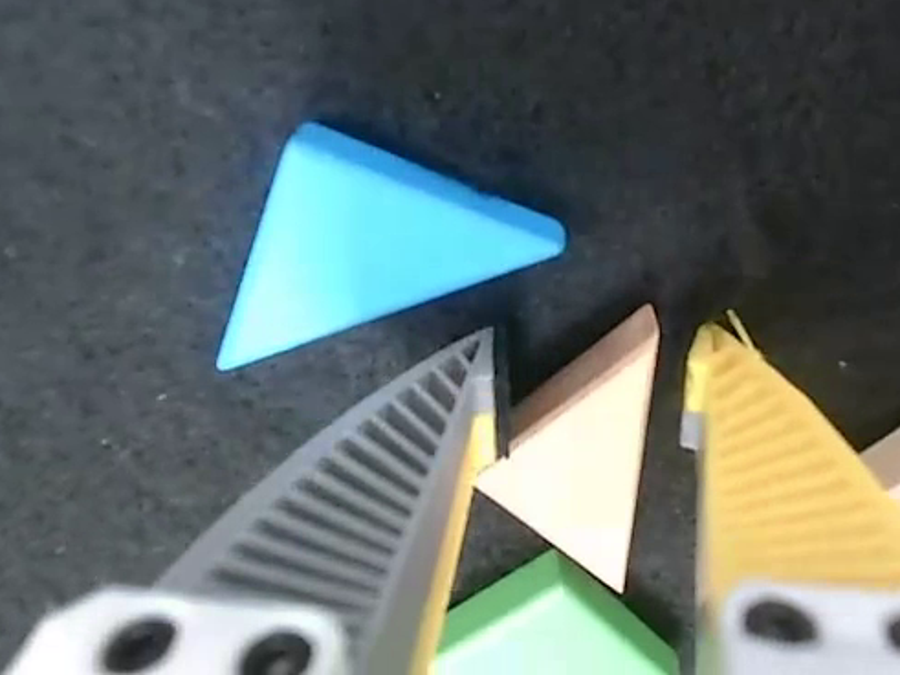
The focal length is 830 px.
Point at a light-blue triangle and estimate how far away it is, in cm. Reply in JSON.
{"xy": [354, 246], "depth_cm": 10.7}
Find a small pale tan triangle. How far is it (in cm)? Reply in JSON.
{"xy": [576, 463], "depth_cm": 12.5}
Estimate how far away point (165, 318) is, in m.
0.118
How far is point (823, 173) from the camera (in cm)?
11.1
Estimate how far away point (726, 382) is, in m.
0.108
